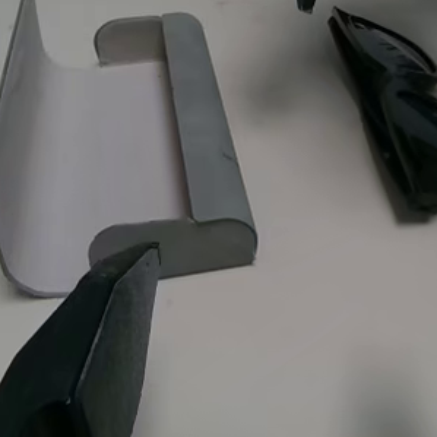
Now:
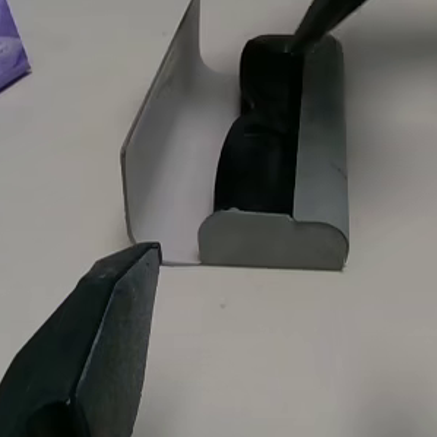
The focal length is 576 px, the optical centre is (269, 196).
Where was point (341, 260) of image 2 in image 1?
[250, 254]
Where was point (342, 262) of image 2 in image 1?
[252, 255]
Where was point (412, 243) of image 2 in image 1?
[317, 225]
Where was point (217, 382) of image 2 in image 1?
hidden
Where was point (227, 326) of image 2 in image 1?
hidden
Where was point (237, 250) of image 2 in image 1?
hidden
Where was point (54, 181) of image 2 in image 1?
out of view
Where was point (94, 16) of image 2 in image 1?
out of view
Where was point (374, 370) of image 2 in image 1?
[302, 369]
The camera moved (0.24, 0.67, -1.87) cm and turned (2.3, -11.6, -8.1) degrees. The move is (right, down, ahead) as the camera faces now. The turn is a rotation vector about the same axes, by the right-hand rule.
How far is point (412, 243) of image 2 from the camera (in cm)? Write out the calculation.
Match in image 1: (317, 225)
Lens distortion: small
Corrected for the turn = (317, 225) rotated by (-2.3, 11.6, 8.1) degrees = (432, 265)
Disparity in y = 265 − 243 = 22 px
Pixels from centre = 265 − 196 = 69 px
Depth = (focal length × move down − pixels from centre × move ahead) / disparity = (576 × 0.67 − 69 × (-1.87)) / 22 = (385.92 − (-129.03)) / 22 = 514.95 / 22 = 23.4 cm
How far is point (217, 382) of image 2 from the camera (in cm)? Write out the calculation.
Match in image 1: hidden, so can't triangulate
Depth ≈ 19.0 cm
